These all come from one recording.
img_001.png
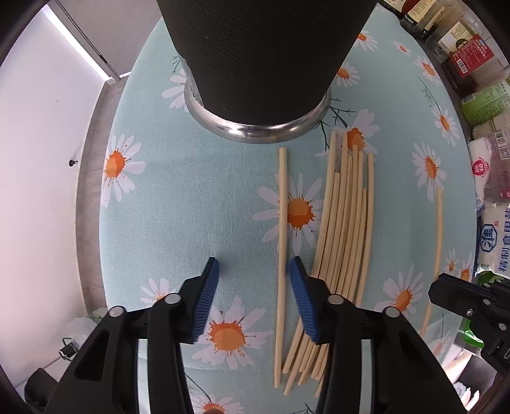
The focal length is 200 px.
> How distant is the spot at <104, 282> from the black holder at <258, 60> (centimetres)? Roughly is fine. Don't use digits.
Nineteen centimetres.
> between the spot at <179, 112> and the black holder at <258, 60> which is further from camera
The spot at <179, 112>.
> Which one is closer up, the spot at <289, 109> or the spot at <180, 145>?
The spot at <289, 109>.
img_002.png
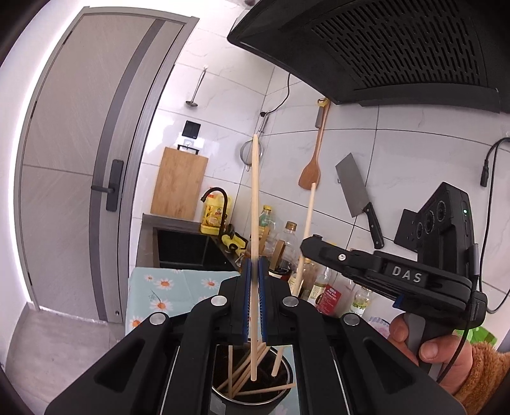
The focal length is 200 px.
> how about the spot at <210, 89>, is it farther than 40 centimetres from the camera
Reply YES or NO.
YES.
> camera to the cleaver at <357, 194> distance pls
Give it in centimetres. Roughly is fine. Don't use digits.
Fifty-one centimetres.
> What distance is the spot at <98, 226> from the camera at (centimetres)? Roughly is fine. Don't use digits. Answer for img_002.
Eighty-five centimetres.
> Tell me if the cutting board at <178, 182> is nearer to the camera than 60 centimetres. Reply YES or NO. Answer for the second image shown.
NO.
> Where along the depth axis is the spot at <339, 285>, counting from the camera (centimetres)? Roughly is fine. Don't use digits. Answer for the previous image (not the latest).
Thirteen centimetres.
